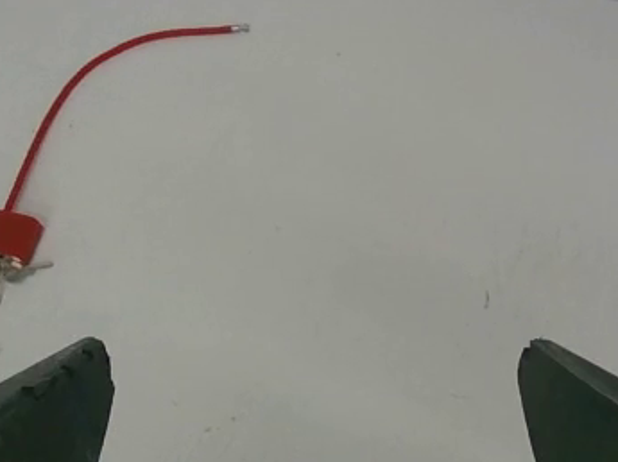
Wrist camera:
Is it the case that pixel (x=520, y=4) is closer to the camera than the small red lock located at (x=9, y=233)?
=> No
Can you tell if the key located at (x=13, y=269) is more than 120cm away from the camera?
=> No
